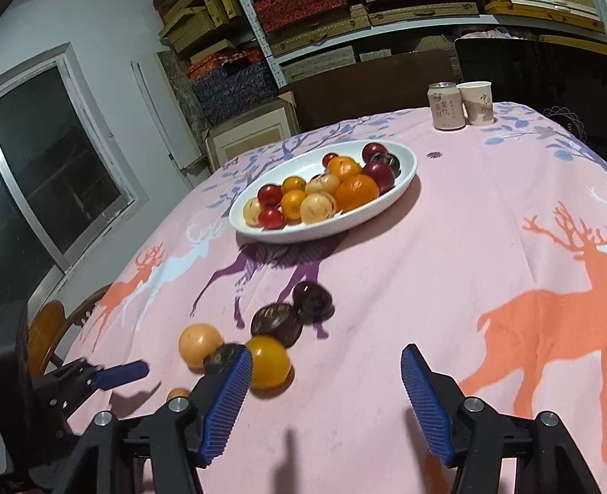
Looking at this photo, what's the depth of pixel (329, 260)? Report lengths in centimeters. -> 27.1 cm
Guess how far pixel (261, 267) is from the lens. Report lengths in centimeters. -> 31.0 cm
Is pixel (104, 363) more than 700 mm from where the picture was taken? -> no
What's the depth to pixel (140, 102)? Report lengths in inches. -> 50.2 in
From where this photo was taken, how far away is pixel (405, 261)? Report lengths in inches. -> 9.1 in
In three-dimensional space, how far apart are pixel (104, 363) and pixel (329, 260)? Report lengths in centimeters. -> 32.9 cm
